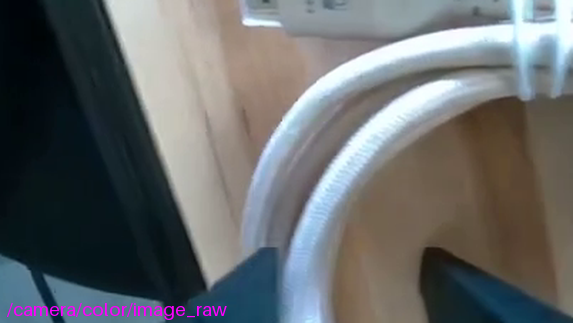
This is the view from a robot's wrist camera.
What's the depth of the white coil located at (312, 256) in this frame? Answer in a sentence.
The z-distance from the camera to the white coil located at (312, 256) is 89 millimeters.
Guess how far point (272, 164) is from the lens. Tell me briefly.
In camera coordinates, point (272, 164) has a depth of 90 millimeters.
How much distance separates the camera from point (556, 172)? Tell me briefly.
Point (556, 172) is at a depth of 82 millimeters.
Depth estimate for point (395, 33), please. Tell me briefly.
The depth of point (395, 33) is 76 millimeters.
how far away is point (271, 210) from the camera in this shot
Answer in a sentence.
In this image, the depth of point (271, 210) is roughly 95 millimeters.
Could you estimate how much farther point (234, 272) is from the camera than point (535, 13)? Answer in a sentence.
Relative to the camera, point (234, 272) is deeper than point (535, 13) by 24 millimeters.
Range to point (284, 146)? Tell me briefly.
By my estimate, point (284, 146) is 87 millimeters from the camera.
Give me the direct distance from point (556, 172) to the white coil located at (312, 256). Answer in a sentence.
Between point (556, 172) and the white coil located at (312, 256), the distance is 48 millimeters.
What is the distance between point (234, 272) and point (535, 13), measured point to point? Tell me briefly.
distance from point (234, 272) to point (535, 13) is roughly 67 millimeters
